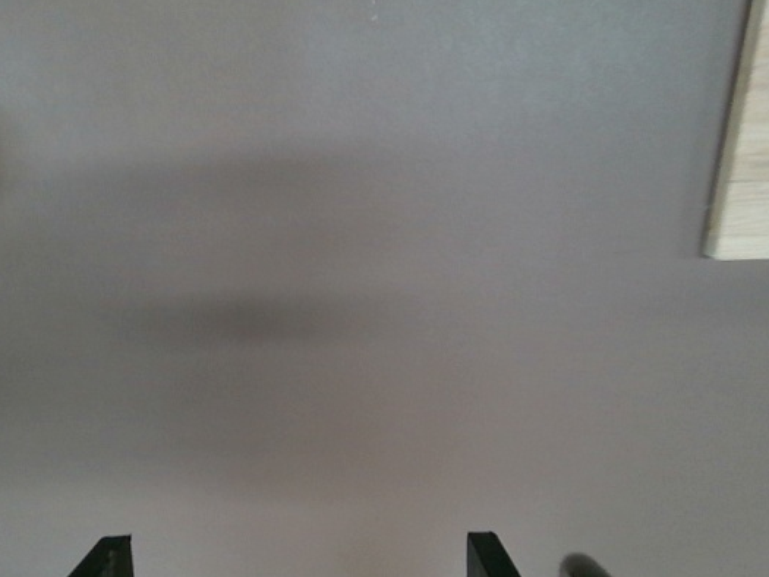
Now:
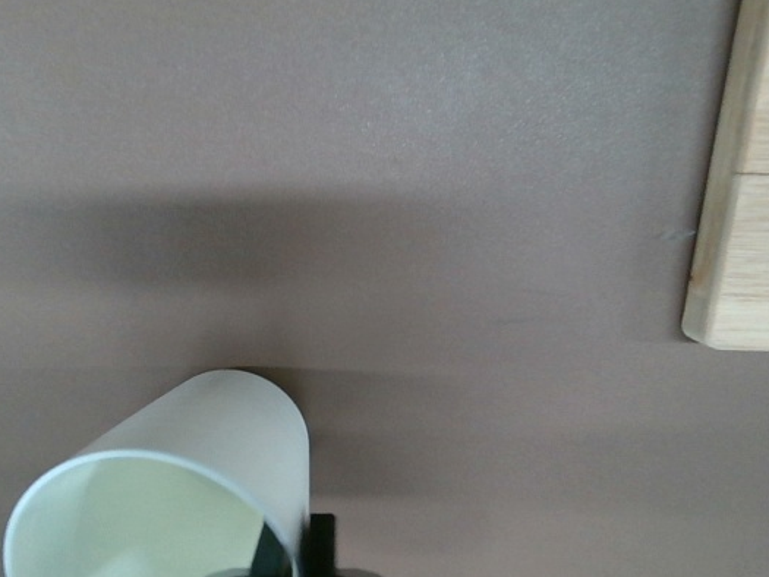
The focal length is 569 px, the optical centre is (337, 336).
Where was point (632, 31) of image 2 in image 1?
[686, 118]
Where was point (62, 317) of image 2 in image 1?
[409, 261]
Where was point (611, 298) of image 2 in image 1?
[675, 238]
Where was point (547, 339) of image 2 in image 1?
[643, 259]
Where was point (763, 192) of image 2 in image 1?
[747, 187]
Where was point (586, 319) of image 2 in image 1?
[663, 249]
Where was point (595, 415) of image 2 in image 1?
[666, 295]
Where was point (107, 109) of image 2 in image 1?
[442, 164]
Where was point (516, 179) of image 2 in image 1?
[631, 186]
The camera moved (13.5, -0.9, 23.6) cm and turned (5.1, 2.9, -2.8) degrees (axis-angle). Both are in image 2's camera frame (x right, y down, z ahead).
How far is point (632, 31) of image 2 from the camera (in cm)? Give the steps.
Match in image 1: (686, 118)
Lens distortion: small
Without the rotation = (686, 118) rotated by (-5.1, -2.9, 2.8) degrees = (647, 195)
Disparity in y = 195 - 31 = 164 px
Pixels from centre = 195 - 336 = -141 px
Depth = (focal length × move down - pixels from centre × move ahead) / disparity = (569 × (-0.9) - (-141) × 23.6) / 164 = (-512.1 - (-3327.6)) / 164 = 2815.5 / 164 = 17.2 cm
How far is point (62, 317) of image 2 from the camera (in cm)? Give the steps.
Match in image 1: (409, 261)
Lens distortion: small
Without the rotation = (409, 261) rotated by (-5.1, -2.9, 2.8) degrees = (382, 315)
Disparity in x = 382 - 62 = 320 px
Pixels from centre = 382 - 337 = 45 px
Depth = (focal length × move right - pixels from centre × move ahead) / disparity = (569 × 13.5 - 45 × 23.6) / 320 = (7681.5 - 1062) / 320 = 6619.5 / 320 = 20.7 cm
